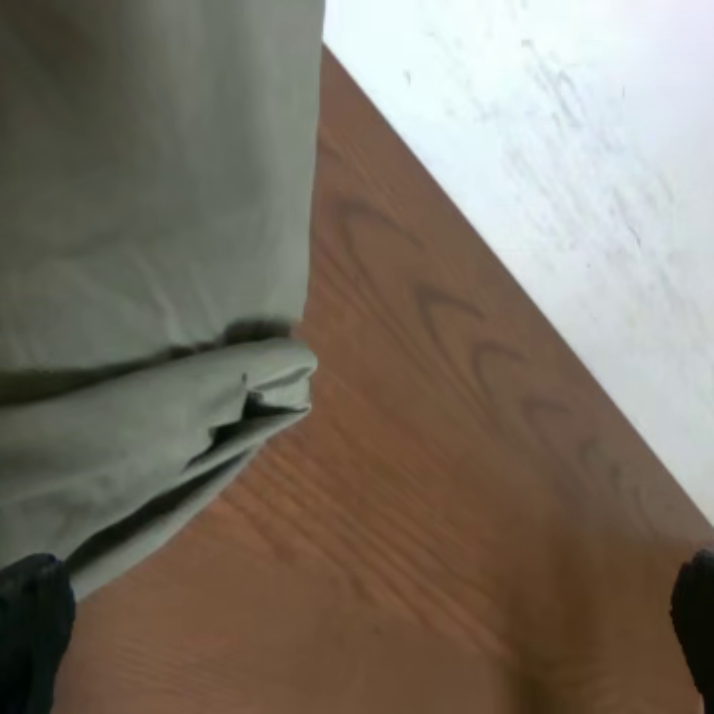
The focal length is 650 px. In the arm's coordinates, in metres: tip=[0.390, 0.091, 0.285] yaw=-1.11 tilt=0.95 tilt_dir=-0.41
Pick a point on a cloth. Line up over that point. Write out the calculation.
Cloth: pixel (24, 161)
Where the gripper would land: (23, 495)
Offset right in the picture ≈ -0.002 m
Offset up in the picture ≈ 0.107 m
Picture right, in the arm's axes = (cos(yaw), sin(yaw)) = (cos(-1.11), sin(-1.11)) = (0.445, -0.896)
Picture up, in the arm's axes = (-sin(yaw), cos(yaw)) = (0.896, 0.445)
Move = offset right * picture right + offset up * picture up = -0.002 * (0.445, -0.896) + 0.107 * (0.896, 0.445) = (0.095, 0.049) m
Goal = tip + move = (0.390, 0.091) + (0.095, 0.049) = (0.485, 0.140) m
Length of the move = sqrt(0.095^2 + 0.049^2) = 0.107 m
Lined up before moving (within 0.02 m)? 0.107 >= 0.02, so no
